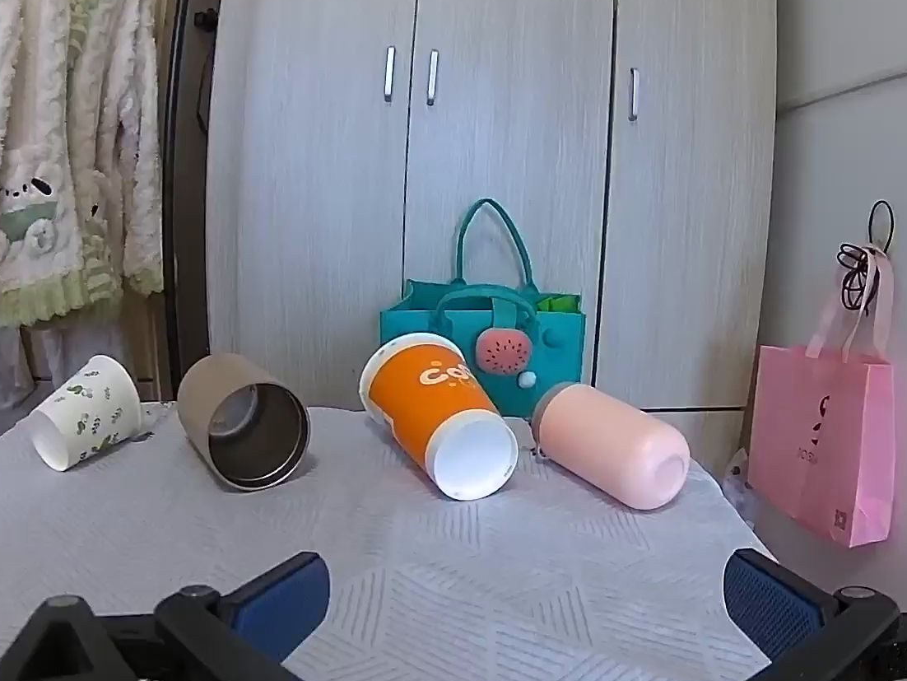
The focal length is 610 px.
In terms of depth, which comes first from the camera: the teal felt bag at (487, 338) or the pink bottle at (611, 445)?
pink bottle
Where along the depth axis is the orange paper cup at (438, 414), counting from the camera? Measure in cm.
39.2
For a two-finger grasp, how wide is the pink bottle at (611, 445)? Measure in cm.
6.0
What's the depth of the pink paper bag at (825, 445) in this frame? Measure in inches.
33.3
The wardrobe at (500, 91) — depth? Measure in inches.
37.5
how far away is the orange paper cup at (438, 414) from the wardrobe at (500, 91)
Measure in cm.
79.3
